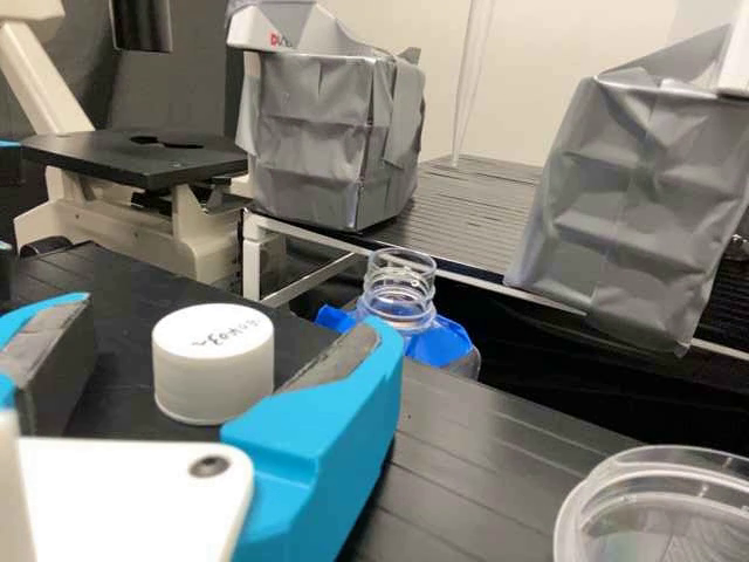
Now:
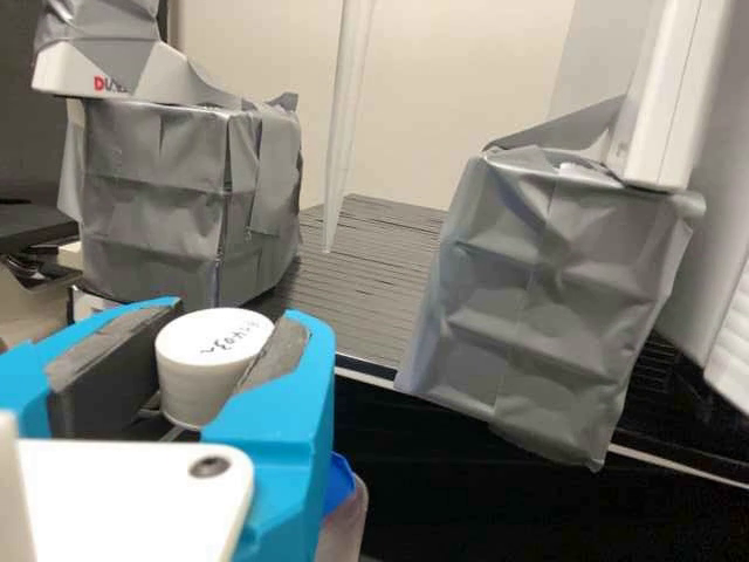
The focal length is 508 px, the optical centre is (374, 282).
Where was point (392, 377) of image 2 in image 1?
[500, 281]
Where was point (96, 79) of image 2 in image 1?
[272, 35]
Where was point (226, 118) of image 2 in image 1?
[372, 63]
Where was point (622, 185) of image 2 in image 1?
[716, 95]
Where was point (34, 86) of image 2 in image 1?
[229, 42]
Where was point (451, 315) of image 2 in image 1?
[557, 217]
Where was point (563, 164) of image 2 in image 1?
[665, 80]
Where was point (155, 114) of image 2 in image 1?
[316, 62]
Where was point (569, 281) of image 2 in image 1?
[665, 182]
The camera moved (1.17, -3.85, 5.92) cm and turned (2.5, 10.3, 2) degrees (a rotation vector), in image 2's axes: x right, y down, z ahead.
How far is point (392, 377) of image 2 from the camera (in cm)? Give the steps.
Match in image 1: (500, 281)
Lens distortion: small
Without the rotation = (500, 281) rotated by (-2.5, -10.3, -2) degrees = (407, 300)
Shift in y = 300 − 377 = -77 px
Pixels from centre = 300 − 282 = 18 px
Depth = (focal length × move down − pixels from centre × move ahead) ÷ shift = (508 × (-3.85) − 18 × 5.92) ÷ (-77) = (-1955.8 − 106.56) ÷ (-77) = -2062.36 ÷ (-77) = 26.8 cm
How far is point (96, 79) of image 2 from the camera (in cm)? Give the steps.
Match in image 1: (272, 35)
Lens distortion: small
Without the rotation = (272, 35) rotated by (-2.5, -10.3, -2) degrees = (167, 55)
Shift in x = 167 − 96 = 71 px
Pixels from centre = 167 − 374 = -207 px
Depth = (focal length × move right − pixels from centre × move ahead) ÷ shift = (508 × 1.17 − (-207) × 5.92) ÷ 71 = (594.36 − (-1225.44)) ÷ 71 = 1819.8 ÷ 71 = 25.6 cm
